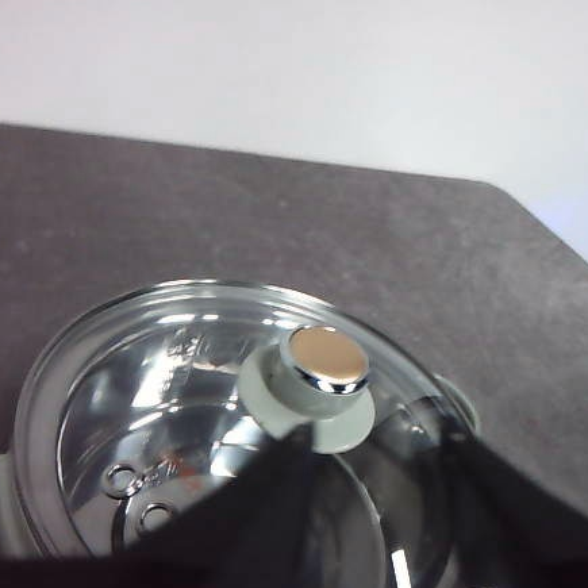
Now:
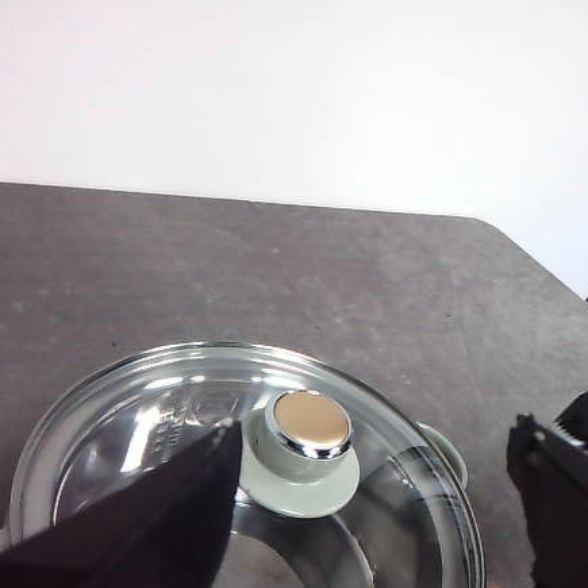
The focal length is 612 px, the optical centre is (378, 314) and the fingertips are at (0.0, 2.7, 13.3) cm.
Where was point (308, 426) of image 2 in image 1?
[324, 360]
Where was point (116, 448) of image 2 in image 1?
[126, 383]
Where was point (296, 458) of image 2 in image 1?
[311, 392]
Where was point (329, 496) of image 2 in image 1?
[342, 434]
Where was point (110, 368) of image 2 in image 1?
[117, 300]
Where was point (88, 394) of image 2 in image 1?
[95, 324]
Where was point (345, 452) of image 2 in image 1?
[360, 390]
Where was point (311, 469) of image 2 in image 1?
[325, 405]
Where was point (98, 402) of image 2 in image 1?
[105, 333]
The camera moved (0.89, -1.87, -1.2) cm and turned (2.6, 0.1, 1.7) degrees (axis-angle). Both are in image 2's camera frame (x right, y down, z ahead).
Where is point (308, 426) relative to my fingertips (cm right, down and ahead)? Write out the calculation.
Same point in image 1: (324, 360)
Lens distortion: small
Without the rotation = (324, 360) rotated by (-2.6, -0.1, -1.7) degrees = (324, 390)
Disparity in y = 390 - 426 = -36 px
Pixels from centre = 390 - 314 = 76 px
Depth = (focal length * move down - pixels from centre * move ahead) / disparity = (612 * (-1.87) - 76 * (-1.2)) / (-36) = (-1144.44 - (-91.2)) / (-36) = -1053.24 / (-36) = 29.3 cm
Right of the camera = (x - centre x) * depth / focal length = (308 - 378) * 29.3 / 612 = -3.4 cm
Down from the camera = (y - centre y) * depth / focal length = (426 - 314) * 29.3 / 612 = 5.4 cm
From the fingertips = (right, down, depth) - fingertips = (-3.4, 5.4, 29.3) - (0.0, 2.7, 13.3) = (-3.4, 2.7, 16.0) cm
If I closed now, would that point be between the fingertips? no
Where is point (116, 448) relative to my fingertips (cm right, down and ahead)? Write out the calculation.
Same point in image 1: (126, 383)
Lens distortion: small
Without the rotation = (126, 383) rotated by (-2.6, -0.1, -1.7) degrees = (126, 419)
Disparity in y = 419 - 448 = -29 px
Pixels from centre = 419 - 314 = 105 px
Depth = (focal length * move down - pixels from centre * move ahead) / disparity = (612 * (-1.87) - 105 * (-1.2)) / (-29) = (-1144.44 - (-126)) / (-29) = -1018.44 / (-29) = 35.1 cm
Right of the camera ≈ -14.8 cm
Down from the camera ≈ 7.6 cm
From the fingertips = (right, down, depth) - fingertips = (-14.8, 7.6, 35.1) - (0.0, 2.7, 13.3) = (-14.8, 4.9, 21.8) cm
If I closed now, would that point be between the fingertips? no
